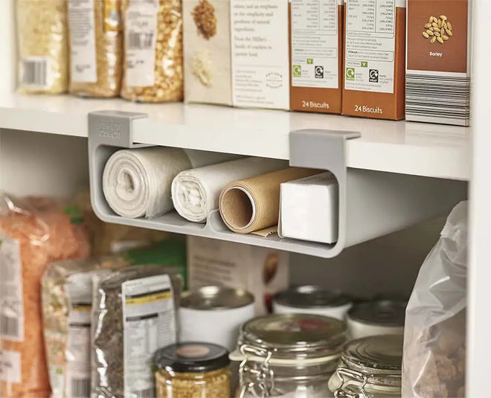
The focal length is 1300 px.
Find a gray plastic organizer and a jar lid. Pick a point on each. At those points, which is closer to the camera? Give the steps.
Gray plastic organizer: pixel (309, 149), depth ≈ 107.0 cm
Jar lid: pixel (295, 335), depth ≈ 125.3 cm
Depths: 107.0 < 125.3
Closer to the camera: gray plastic organizer
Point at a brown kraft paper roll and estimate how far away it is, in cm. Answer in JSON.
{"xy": [256, 199], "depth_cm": 110.7}
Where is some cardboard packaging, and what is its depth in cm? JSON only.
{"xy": [238, 268], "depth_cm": 140.6}
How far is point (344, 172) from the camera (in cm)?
105.2
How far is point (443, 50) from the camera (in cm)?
111.6
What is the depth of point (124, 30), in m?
1.35
